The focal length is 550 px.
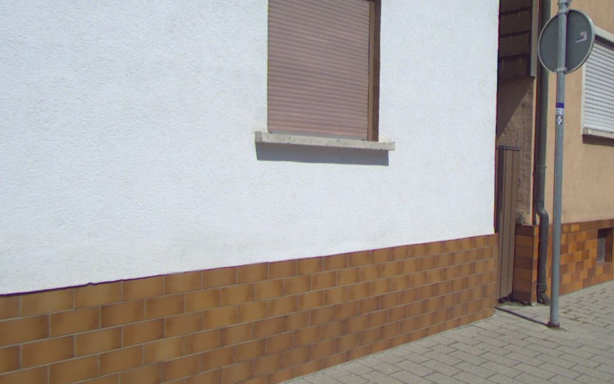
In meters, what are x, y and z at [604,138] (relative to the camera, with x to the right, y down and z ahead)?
(4.08, -0.70, 7.26)

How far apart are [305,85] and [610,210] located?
5.67 meters

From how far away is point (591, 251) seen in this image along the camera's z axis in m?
6.92

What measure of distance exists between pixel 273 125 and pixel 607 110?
230 inches

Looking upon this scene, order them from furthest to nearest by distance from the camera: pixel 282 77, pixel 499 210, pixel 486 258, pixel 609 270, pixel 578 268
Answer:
pixel 609 270, pixel 578 268, pixel 499 210, pixel 486 258, pixel 282 77

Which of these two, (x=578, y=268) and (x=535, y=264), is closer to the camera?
(x=535, y=264)

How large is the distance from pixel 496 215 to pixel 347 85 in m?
2.60

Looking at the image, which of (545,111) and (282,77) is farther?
(545,111)

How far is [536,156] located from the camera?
6.09 meters

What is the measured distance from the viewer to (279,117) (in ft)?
12.5

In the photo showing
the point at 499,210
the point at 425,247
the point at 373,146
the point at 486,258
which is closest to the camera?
the point at 373,146

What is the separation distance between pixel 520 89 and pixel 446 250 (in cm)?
240

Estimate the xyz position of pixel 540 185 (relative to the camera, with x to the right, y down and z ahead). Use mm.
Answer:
(2630, -74, 6024)

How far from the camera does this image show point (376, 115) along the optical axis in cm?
438

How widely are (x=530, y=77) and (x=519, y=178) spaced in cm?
111

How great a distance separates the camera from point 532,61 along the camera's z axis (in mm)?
5942

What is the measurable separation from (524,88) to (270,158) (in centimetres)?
380

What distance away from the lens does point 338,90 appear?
13.6ft

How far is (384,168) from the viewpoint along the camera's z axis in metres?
4.40

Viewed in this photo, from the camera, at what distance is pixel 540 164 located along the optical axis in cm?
601

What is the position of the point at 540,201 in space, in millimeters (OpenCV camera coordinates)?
(2635, 105, 6038)

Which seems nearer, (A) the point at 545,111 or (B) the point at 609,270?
(A) the point at 545,111

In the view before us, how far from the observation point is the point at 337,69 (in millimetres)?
4118
